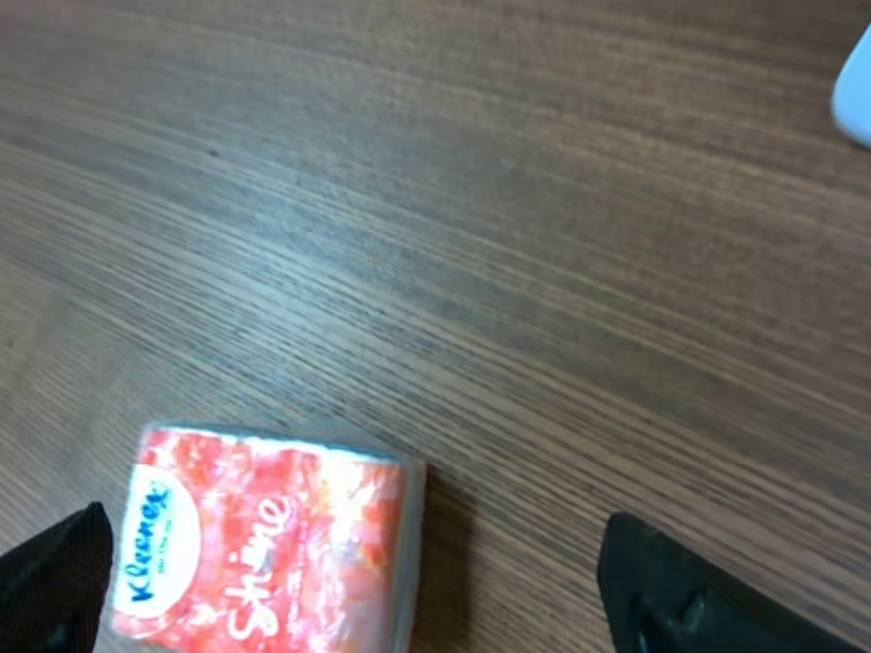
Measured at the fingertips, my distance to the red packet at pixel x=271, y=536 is 5 cm.
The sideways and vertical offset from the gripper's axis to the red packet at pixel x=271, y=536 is 2 cm to the left and 3 cm down.
